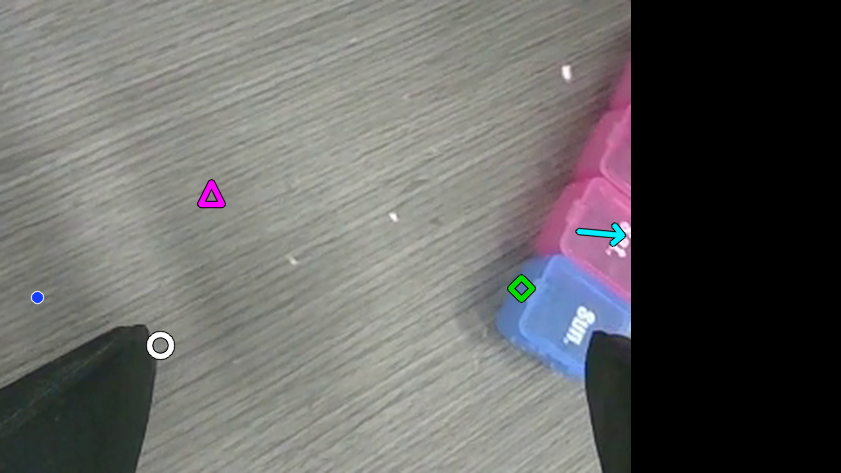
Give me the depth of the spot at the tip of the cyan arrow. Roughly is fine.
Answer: 10 in
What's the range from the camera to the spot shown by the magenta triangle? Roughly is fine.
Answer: 9 in
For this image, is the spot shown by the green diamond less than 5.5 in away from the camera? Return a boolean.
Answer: false
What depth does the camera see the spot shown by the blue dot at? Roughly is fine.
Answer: 8 in
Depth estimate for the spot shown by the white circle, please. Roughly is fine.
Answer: 9 in
